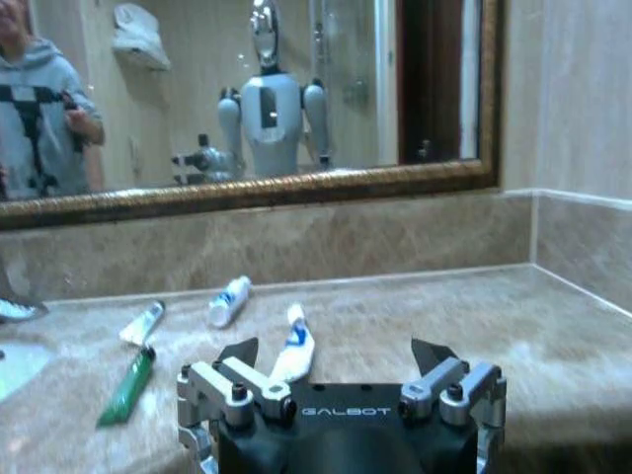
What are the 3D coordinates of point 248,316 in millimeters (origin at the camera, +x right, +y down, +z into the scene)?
(-127, 98, 582)

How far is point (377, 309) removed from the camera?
1.870 ft

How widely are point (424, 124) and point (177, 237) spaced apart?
4.592ft

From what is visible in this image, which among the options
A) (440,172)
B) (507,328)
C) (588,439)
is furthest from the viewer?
(440,172)

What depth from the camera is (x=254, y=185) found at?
2.193 feet

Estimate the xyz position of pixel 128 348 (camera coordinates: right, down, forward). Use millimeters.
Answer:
(-303, 124, 510)

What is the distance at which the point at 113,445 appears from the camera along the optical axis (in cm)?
32.8

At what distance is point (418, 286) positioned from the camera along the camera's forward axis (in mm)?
638

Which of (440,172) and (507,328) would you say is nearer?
(507,328)

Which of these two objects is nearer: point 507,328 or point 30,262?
point 507,328

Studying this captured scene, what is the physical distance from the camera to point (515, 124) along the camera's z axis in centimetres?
66.7

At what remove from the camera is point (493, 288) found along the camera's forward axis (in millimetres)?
606

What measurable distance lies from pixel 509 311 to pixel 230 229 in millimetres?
542

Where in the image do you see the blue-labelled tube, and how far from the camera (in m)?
[295,351], 0.433 m

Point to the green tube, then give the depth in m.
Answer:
(129, 387), 0.382 m

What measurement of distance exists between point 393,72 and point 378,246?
1.595 meters

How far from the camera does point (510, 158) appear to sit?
676 millimetres

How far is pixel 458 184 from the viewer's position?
67.5 centimetres

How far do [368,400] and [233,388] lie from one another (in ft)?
0.177
